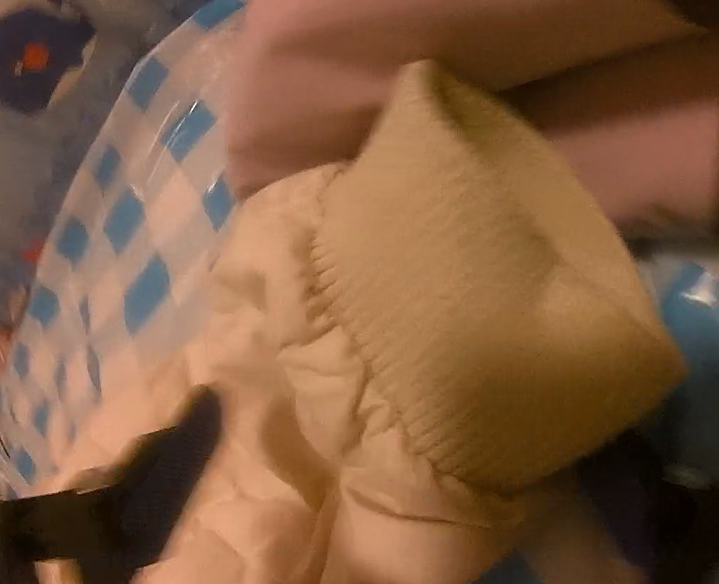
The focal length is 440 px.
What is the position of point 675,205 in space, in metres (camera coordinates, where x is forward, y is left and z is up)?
(0.075, -0.067, 0.018)

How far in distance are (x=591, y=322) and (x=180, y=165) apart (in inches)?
14.83

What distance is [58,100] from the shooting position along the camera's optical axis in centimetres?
62.4

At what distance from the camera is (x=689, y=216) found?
0.241 feet

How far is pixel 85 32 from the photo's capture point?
587 millimetres

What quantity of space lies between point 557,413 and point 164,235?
0.340m

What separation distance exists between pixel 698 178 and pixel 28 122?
0.931 meters

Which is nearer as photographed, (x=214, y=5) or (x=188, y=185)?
(x=188, y=185)

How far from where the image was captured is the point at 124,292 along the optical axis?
0.348m

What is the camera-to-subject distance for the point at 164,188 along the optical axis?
14.38 inches

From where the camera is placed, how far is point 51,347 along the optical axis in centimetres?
48.6

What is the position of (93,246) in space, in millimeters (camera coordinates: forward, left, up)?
(432, 302, 47)

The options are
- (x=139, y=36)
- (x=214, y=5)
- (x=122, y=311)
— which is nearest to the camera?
(x=122, y=311)

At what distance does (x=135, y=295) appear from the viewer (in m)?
0.332

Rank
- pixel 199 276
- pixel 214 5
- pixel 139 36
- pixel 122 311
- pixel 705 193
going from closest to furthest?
pixel 705 193 → pixel 199 276 → pixel 122 311 → pixel 214 5 → pixel 139 36

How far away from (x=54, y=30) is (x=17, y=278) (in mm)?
525

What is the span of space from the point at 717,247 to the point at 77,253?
0.596m

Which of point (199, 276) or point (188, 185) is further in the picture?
point (188, 185)

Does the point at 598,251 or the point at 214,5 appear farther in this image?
the point at 214,5

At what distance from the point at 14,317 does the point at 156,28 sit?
2.218 feet

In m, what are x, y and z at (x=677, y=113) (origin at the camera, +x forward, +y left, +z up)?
(0.066, -0.064, 0.036)

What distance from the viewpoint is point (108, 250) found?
1.306 feet

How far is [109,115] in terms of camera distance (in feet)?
1.520
